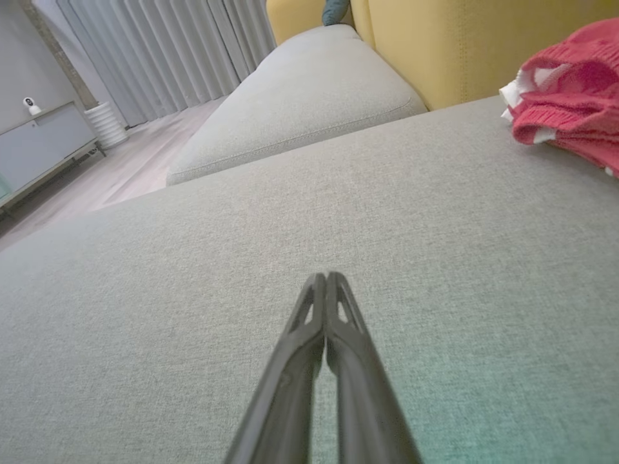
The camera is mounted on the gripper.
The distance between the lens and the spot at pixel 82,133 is 278 centimetres.
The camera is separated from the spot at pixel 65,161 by 256 centimetres.
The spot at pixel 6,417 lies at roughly 20 centimetres from the camera.
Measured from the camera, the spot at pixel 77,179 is 259 centimetres away.
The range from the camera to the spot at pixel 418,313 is 16 centimetres.
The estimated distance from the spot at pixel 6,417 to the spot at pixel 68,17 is 451 centimetres.
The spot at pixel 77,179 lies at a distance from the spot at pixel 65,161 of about 15 centimetres.
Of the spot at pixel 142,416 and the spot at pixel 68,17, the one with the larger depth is the spot at pixel 68,17.
